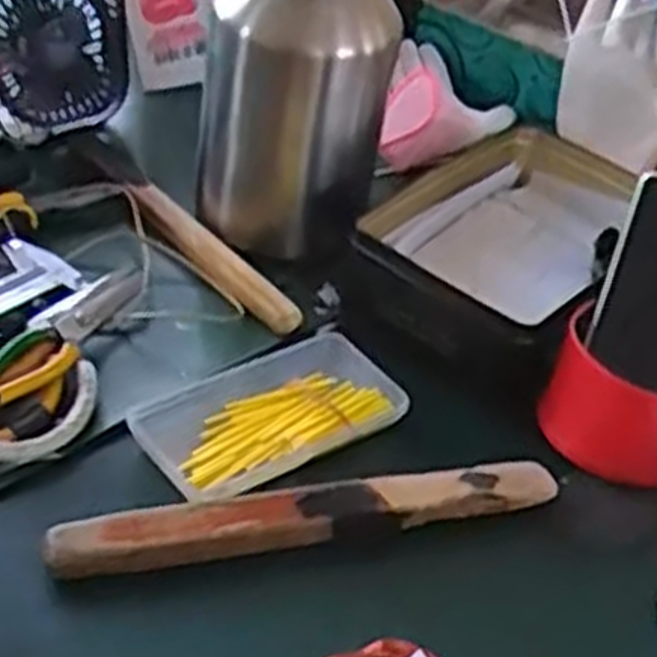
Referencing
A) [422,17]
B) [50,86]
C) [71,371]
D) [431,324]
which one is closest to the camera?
[71,371]

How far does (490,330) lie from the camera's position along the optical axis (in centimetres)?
67.0

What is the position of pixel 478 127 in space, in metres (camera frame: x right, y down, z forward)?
(0.116, -0.152, 0.885)

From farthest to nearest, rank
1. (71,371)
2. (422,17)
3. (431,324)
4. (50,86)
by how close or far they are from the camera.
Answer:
(422,17) → (50,86) → (431,324) → (71,371)

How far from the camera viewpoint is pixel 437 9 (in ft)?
3.175

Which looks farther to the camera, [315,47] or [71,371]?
[315,47]

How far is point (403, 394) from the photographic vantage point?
2.149ft

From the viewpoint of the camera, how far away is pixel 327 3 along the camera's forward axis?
0.704 meters

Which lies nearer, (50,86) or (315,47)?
(315,47)

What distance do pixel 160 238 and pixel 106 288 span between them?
68 millimetres

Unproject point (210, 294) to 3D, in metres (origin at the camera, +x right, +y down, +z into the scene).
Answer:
(-0.079, -0.021, 0.726)

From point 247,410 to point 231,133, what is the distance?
0.717 feet

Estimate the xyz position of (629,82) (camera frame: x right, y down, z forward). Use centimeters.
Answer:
(23.6, -18.9, 90.5)

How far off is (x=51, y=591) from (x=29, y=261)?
265 millimetres

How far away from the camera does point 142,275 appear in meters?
0.705

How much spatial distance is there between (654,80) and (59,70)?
46.2 centimetres

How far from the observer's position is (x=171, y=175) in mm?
1018

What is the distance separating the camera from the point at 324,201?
765 millimetres

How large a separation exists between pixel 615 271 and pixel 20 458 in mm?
371

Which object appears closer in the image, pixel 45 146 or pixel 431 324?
pixel 431 324

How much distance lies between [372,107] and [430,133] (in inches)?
4.08

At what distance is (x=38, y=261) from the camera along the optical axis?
72.3 cm

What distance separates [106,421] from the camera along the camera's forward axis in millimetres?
614
